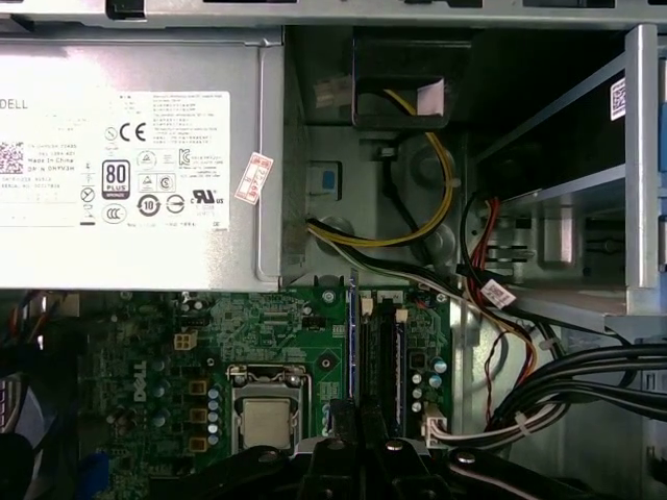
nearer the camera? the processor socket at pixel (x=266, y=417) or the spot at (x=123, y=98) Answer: spot at (x=123, y=98)
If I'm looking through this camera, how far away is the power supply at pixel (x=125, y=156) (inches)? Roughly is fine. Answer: 5
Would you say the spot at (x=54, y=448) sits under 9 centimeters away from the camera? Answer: no
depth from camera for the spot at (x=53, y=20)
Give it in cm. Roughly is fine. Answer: 12
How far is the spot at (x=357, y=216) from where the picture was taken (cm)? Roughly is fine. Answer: 28
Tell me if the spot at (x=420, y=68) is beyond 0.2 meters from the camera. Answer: no
